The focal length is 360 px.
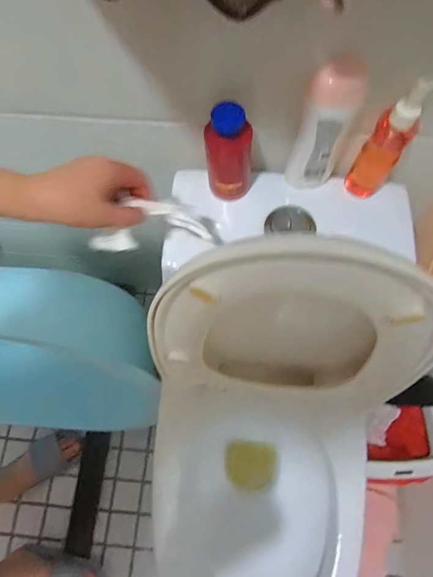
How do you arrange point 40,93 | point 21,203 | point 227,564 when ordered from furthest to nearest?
1. point 227,564
2. point 40,93
3. point 21,203

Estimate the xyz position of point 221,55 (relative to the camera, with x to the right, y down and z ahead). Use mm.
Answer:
(6, -249, 381)

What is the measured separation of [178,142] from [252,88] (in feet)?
0.385

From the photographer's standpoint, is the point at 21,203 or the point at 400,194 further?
the point at 400,194

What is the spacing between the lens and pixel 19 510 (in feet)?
3.135

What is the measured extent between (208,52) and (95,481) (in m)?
1.033

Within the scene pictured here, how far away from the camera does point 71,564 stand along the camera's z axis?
0.908 metres

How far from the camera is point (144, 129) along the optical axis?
0.477 meters

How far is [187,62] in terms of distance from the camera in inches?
15.04

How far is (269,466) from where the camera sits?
2.477 ft

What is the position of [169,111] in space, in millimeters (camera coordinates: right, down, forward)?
(-60, -224, 450)

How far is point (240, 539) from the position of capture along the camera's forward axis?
0.720m

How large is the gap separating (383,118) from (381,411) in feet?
2.130

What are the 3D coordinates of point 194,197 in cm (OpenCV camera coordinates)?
(-3.5, -14.1, 55.4)

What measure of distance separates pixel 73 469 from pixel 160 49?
1025mm

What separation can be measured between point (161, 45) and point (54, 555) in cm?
114.8

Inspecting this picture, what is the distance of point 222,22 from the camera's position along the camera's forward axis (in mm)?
341

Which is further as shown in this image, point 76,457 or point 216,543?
point 76,457

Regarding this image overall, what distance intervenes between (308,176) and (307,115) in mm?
96

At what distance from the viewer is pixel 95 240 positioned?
408 millimetres

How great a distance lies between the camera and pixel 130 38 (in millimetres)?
363

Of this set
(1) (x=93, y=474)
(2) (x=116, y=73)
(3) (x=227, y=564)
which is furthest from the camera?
(1) (x=93, y=474)
